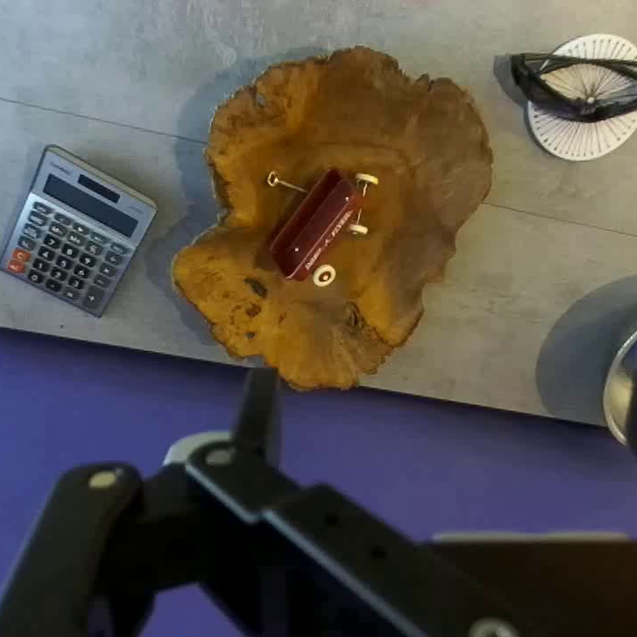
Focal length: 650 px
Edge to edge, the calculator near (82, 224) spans 10.3 cm.
